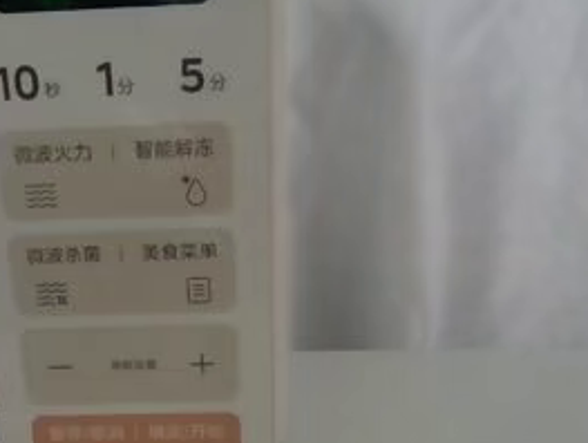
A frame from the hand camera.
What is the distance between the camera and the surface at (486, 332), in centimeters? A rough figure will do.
Roughly 62 cm.
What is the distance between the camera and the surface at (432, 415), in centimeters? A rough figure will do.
Roughly 45 cm.
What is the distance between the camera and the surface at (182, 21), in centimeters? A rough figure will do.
Roughly 21 cm.
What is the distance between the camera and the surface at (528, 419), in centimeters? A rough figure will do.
Roughly 44 cm.
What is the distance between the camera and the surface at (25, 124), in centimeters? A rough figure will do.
Roughly 22 cm.
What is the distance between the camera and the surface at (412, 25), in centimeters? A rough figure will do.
Roughly 56 cm.
